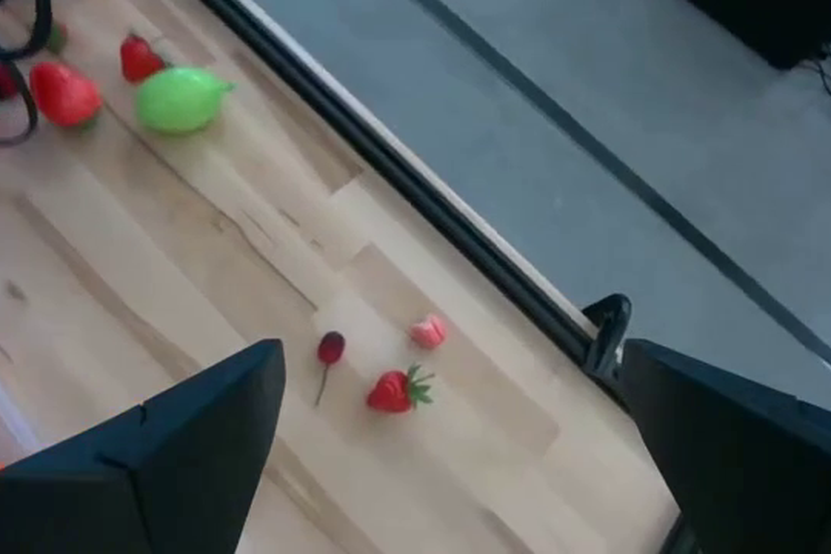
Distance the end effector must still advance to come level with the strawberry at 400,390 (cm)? 21.9 cm.
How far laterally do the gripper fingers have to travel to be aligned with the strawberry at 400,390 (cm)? 2.6 cm left.
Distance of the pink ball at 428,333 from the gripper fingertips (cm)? 28.5 cm.
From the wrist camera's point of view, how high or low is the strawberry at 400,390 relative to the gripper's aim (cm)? 15.2 cm down.
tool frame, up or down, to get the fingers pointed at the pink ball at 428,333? Down.
